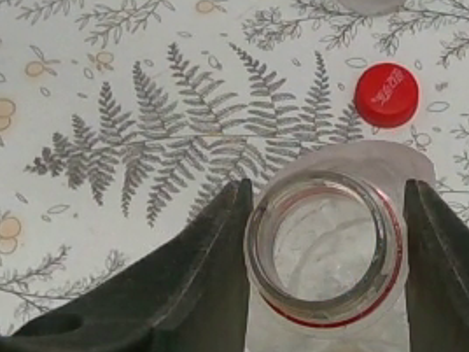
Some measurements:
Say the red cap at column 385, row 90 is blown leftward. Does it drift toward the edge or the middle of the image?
the middle

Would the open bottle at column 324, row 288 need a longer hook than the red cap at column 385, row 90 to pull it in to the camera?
no

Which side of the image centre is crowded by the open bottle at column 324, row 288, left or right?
right

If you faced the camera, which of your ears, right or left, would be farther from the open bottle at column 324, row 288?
right

